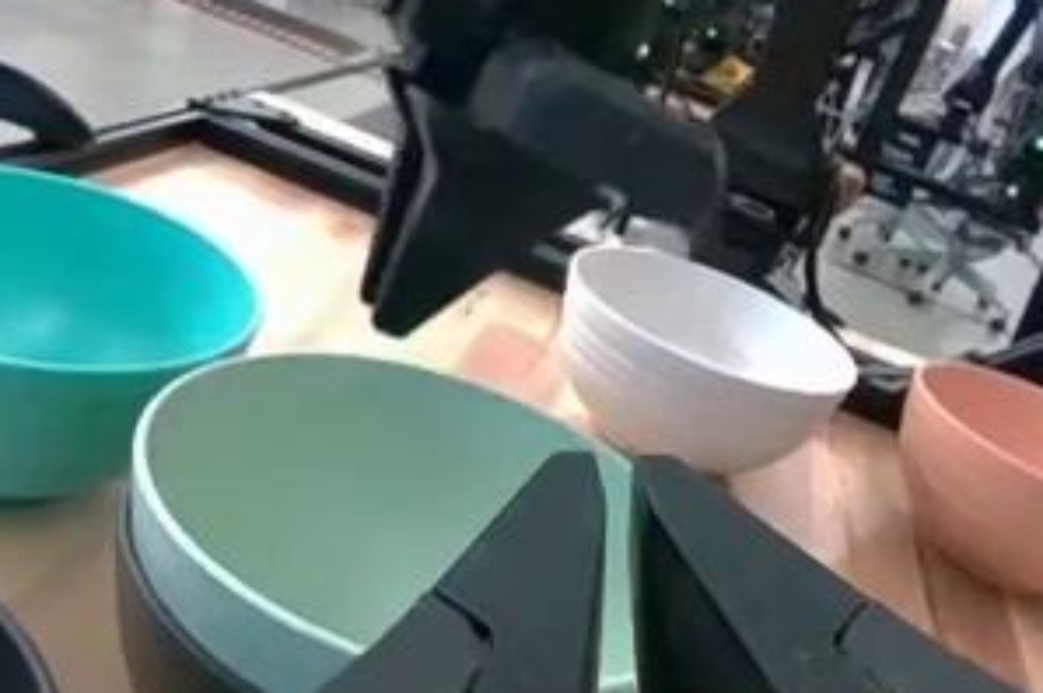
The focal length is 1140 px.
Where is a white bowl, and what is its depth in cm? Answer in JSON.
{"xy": [712, 376], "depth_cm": 49.5}
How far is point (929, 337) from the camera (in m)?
3.225
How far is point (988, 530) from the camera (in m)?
0.538
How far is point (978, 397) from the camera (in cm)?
62.6
